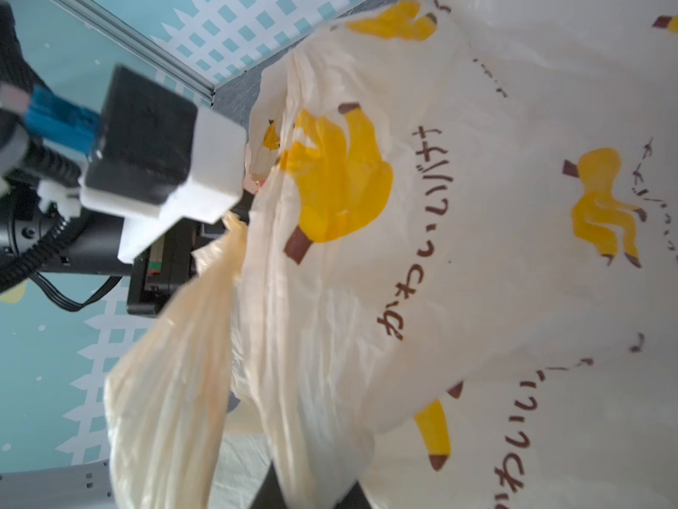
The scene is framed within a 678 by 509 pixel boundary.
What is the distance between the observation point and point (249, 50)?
0.608 m

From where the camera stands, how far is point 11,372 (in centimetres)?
47.5

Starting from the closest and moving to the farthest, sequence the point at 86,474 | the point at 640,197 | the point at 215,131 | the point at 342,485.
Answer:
the point at 342,485
the point at 215,131
the point at 640,197
the point at 86,474

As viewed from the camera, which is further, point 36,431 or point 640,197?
point 36,431

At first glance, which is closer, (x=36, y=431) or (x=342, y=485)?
(x=342, y=485)

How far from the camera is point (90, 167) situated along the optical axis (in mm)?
69

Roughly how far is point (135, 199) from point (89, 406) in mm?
761

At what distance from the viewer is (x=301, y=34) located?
0.555 metres

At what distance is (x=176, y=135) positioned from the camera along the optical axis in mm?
76

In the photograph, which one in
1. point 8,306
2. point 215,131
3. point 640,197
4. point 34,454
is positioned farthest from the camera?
point 34,454

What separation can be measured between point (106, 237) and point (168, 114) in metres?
0.101

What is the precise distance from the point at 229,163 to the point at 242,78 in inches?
26.72

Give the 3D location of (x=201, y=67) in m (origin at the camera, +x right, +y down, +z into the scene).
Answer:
(-0.348, -0.441, 0.667)

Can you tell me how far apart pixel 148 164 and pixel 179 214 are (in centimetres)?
1.9

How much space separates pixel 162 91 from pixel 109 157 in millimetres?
24

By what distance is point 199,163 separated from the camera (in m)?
0.078

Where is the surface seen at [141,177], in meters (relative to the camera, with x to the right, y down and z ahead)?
(-0.054, -0.020, 0.072)

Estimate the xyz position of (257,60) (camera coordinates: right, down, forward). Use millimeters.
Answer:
(-193, -425, 631)

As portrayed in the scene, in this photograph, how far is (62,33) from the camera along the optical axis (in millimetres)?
496

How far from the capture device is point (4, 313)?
1.517 feet

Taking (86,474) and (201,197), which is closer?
(201,197)

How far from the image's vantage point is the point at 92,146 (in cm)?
6.8

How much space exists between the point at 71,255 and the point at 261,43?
621 millimetres
